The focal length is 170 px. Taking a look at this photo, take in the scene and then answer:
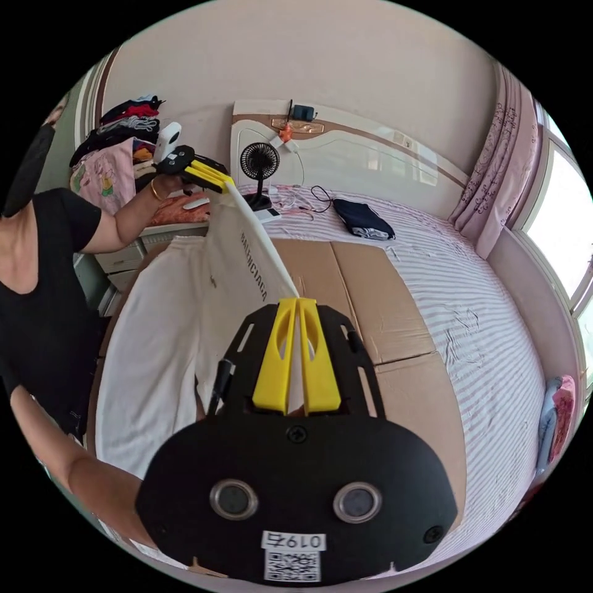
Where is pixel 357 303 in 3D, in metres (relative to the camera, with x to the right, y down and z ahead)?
(0.185, 0.011, 0.513)

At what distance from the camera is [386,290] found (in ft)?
1.86

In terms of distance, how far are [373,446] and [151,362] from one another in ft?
1.59

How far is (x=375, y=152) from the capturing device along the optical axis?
876 millimetres

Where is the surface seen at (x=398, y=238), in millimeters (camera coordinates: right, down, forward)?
(585, -357, 867)

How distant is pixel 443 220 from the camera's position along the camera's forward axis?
1253 millimetres

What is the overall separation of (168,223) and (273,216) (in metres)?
0.62

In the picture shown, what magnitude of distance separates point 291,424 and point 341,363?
3.6 cm

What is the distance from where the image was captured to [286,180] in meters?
1.00

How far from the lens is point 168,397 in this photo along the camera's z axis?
279 millimetres

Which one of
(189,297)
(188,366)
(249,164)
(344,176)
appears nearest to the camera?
(188,366)

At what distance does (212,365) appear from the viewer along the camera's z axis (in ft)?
1.07

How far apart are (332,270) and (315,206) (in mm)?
557

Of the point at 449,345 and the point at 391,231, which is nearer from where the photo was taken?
the point at 449,345

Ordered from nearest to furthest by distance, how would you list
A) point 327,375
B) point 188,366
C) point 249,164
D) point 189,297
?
1. point 327,375
2. point 188,366
3. point 189,297
4. point 249,164

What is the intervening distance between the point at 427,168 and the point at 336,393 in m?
1.76

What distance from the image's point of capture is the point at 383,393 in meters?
0.35

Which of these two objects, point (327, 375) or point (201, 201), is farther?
point (201, 201)

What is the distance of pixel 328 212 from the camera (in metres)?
0.90

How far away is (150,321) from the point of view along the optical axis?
0.38 m

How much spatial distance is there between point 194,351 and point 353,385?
1.237ft

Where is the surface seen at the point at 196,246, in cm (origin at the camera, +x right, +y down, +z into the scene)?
(-36.4, -19.4, 54.8)

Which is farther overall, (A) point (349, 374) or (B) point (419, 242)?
(B) point (419, 242)
